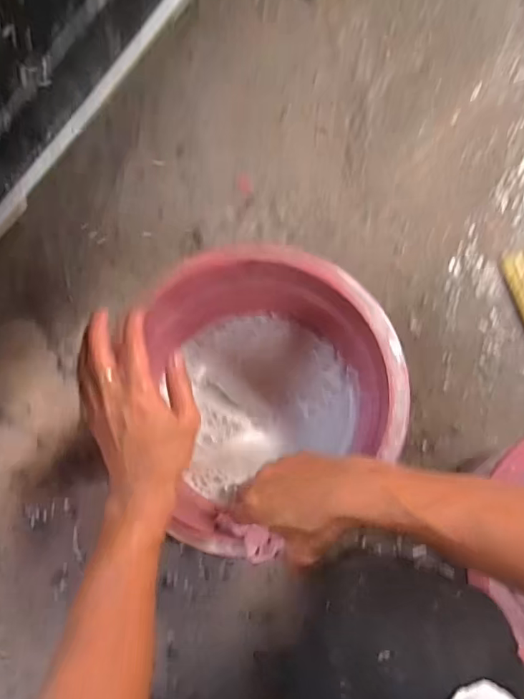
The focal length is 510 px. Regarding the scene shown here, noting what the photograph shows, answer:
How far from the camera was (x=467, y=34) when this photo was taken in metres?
0.766

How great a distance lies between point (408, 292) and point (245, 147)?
30.3cm

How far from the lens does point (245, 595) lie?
61.8 centimetres

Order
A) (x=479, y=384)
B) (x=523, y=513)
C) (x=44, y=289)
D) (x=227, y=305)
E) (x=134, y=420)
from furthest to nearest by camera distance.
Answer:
(x=44, y=289) → (x=479, y=384) → (x=227, y=305) → (x=134, y=420) → (x=523, y=513)

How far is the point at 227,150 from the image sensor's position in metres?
0.748

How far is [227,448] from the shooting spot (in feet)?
1.764

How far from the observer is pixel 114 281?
72.6 centimetres

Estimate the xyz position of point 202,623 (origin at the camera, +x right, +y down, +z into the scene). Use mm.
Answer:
(-78, 356, 620)

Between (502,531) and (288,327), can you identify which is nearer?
(502,531)

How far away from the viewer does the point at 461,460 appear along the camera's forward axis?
2.099ft

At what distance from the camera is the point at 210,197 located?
73.7 cm

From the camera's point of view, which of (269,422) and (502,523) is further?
(269,422)

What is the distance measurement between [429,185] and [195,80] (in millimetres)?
364

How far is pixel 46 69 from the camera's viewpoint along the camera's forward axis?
1.225 ft

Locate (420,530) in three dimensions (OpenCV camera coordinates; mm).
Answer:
(105, 122, 336)

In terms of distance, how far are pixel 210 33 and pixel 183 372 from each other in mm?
593

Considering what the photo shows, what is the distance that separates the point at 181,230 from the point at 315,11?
364 millimetres

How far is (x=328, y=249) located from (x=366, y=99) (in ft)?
0.707

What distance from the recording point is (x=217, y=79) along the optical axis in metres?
0.771

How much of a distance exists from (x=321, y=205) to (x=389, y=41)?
0.247 meters

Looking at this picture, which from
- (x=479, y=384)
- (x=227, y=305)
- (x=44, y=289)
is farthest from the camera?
(x=44, y=289)

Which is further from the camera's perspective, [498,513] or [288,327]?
[288,327]

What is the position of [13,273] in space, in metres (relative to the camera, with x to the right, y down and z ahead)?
(-0.361, -0.109, 0.731)
